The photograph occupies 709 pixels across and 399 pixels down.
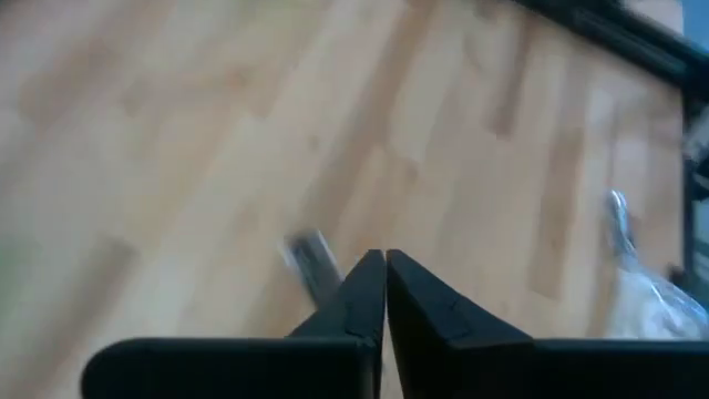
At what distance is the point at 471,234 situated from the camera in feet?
1.13

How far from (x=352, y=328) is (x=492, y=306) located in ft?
0.99

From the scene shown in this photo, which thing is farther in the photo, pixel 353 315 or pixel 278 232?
pixel 278 232

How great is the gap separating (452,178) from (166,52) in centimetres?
29.9

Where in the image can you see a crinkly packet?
(654, 302)

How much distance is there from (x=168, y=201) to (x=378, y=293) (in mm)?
266

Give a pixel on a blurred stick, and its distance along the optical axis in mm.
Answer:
(311,258), 301 mm

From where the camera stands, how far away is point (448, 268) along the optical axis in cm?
32.7

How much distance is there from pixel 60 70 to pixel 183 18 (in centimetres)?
11.7

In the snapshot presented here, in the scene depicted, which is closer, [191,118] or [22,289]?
[22,289]

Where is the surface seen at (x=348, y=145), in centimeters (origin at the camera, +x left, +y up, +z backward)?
(0.8, 5.5, -34.5)

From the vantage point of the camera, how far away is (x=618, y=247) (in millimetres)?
377

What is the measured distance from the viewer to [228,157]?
31.3cm

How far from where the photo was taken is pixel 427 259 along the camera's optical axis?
32.5 centimetres

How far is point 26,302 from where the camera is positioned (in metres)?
0.24

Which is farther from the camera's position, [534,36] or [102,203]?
[534,36]

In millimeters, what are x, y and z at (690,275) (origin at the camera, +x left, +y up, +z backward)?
(-359, -78, -382)

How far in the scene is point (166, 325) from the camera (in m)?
0.26

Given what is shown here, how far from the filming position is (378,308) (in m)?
0.07
